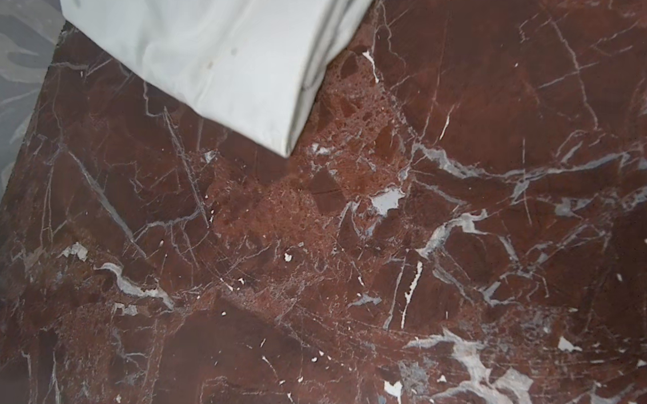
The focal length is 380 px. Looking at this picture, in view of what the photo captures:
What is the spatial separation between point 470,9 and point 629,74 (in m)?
0.097

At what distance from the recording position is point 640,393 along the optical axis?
5.25 inches

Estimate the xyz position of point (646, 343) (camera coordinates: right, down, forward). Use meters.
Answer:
(0.134, 0.055, 0.137)

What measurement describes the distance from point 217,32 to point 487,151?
9.02 inches

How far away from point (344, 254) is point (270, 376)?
0.283 feet

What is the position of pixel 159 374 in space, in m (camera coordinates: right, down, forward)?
(-0.120, 0.123, 0.306)

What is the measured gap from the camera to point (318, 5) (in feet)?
0.912

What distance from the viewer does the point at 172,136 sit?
0.376 metres

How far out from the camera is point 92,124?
0.471 metres

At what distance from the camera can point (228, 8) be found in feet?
1.051

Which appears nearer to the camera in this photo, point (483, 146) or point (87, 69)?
point (483, 146)

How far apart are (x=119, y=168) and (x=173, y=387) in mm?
216

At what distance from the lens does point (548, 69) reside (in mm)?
192

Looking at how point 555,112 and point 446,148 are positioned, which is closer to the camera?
point 555,112

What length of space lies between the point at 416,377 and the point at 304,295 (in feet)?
0.284

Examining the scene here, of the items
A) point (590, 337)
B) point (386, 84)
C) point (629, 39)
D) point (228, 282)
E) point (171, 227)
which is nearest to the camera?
point (590, 337)

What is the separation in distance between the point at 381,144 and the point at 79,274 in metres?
0.329

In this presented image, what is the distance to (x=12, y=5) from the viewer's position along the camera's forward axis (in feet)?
2.026

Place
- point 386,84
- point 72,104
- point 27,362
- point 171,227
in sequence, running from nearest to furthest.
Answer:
point 386,84, point 171,227, point 27,362, point 72,104

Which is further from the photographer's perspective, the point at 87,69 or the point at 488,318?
the point at 87,69

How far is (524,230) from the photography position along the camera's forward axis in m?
0.177

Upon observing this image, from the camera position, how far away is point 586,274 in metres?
0.156

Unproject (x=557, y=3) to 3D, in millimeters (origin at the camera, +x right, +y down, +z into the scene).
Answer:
(126, -100, 199)
